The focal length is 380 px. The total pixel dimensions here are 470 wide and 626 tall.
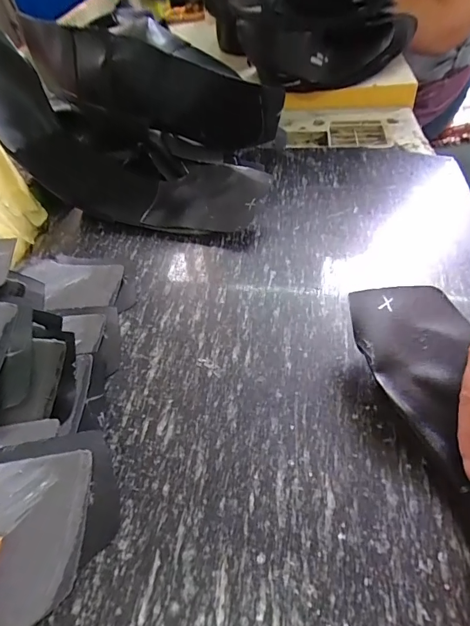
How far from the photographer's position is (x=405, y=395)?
0.213 m

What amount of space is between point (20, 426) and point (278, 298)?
0.612ft

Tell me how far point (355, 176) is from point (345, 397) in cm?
25.7

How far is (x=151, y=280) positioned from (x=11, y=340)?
124mm

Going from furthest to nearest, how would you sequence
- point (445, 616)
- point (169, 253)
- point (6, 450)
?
point (169, 253) → point (6, 450) → point (445, 616)

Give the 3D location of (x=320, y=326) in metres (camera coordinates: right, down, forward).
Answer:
(0.060, 0.009, 0.269)

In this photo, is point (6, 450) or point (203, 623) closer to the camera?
point (203, 623)

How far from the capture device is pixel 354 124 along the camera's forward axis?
51.2 centimetres

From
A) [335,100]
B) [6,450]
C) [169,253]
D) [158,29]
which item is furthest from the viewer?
[335,100]

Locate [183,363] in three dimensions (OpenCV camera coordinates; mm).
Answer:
(-35, 34, 257)

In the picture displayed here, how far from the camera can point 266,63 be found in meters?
0.533

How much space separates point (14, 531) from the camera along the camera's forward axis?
188mm

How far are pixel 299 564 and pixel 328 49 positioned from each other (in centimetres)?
57.4

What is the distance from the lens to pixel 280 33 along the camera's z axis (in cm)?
48.8

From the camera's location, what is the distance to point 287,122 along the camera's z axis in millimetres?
524

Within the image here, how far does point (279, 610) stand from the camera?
0.555 ft

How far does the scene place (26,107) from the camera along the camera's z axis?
36.6 cm

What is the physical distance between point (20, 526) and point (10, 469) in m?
0.029

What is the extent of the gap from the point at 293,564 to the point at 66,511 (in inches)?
4.60

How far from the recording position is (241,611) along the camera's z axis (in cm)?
17.0

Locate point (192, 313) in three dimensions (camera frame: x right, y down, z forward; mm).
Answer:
(-32, 0, 286)

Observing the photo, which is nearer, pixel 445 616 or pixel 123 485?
pixel 445 616

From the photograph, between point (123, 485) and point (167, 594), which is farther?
point (123, 485)
